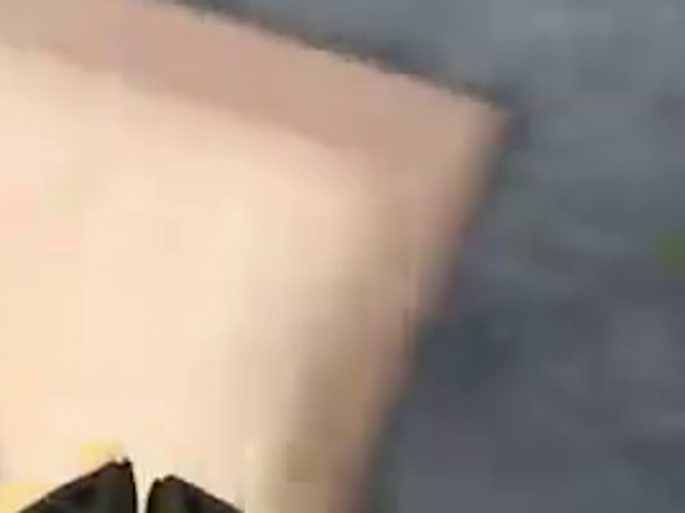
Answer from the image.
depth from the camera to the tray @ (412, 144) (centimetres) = 15
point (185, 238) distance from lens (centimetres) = 16
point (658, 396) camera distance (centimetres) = 17
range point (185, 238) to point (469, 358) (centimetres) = 4
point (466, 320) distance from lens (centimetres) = 17
